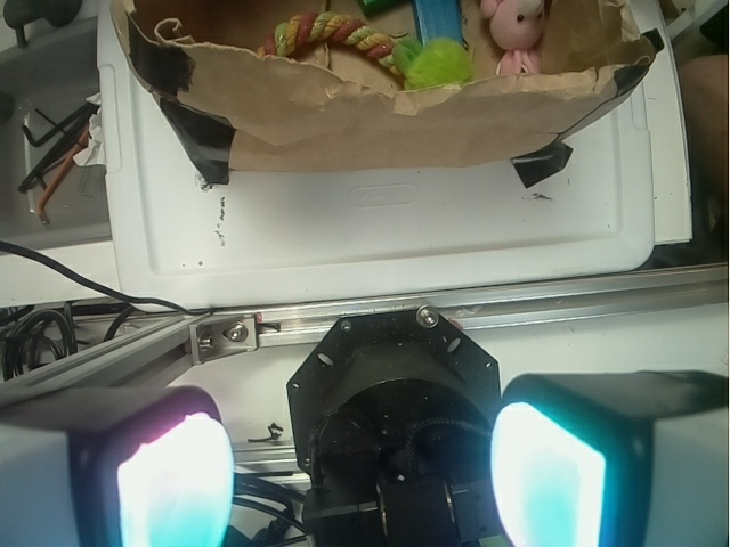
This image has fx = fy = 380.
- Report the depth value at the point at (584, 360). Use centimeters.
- 25.3 centimeters
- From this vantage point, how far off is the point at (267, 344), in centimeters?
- 25.4 centimeters
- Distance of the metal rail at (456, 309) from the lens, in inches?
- 10.0 inches
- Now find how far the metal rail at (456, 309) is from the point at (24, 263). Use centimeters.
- 31.9 centimeters
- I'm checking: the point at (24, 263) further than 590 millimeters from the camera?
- No
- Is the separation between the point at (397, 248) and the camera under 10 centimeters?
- No
